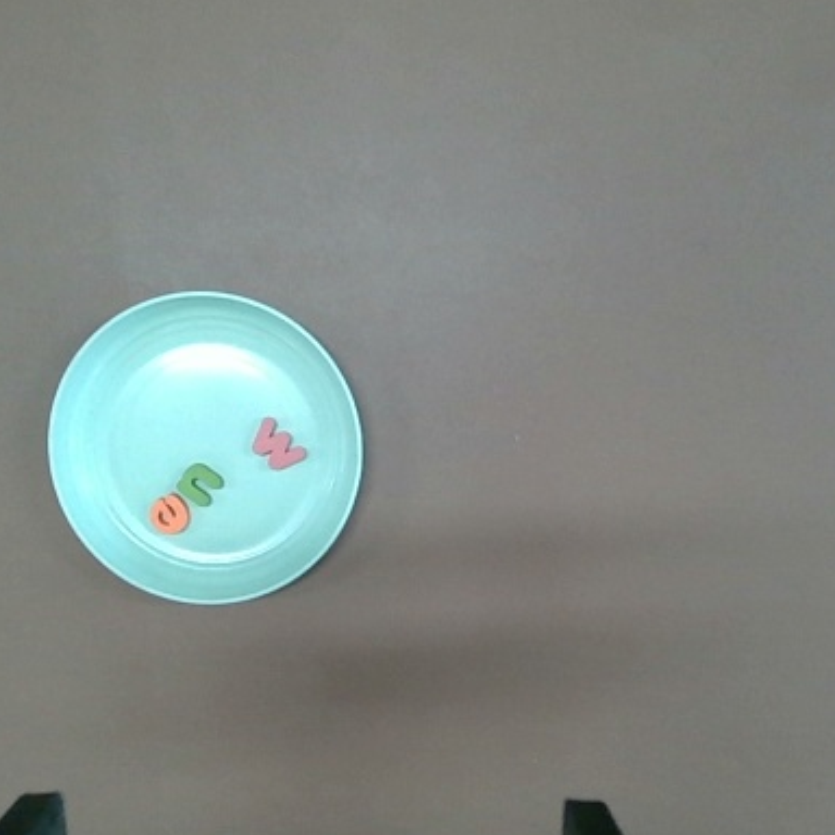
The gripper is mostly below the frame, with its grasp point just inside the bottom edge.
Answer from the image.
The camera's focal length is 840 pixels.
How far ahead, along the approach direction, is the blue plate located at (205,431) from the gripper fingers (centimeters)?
39.9 centimetres
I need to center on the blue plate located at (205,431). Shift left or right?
left
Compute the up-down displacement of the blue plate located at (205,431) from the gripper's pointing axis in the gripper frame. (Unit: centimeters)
6.6 centimetres up
